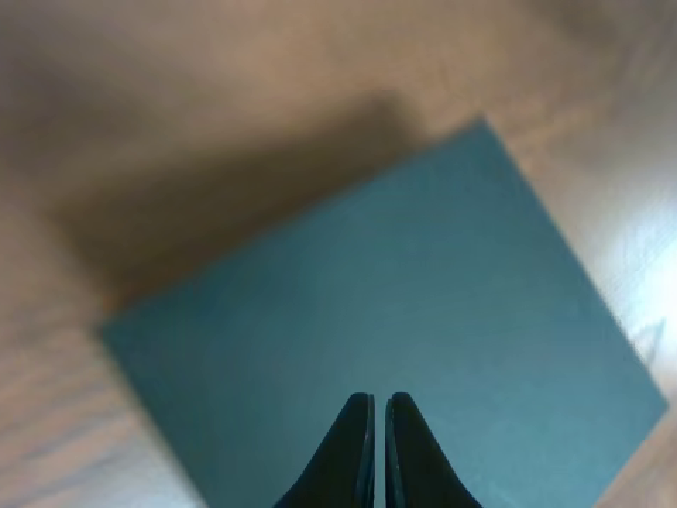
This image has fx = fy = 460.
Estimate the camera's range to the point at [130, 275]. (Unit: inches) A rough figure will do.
10 in
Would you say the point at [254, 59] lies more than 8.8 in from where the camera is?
yes
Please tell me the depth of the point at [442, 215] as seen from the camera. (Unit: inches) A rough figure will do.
8 in
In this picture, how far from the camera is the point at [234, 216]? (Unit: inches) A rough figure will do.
11 in
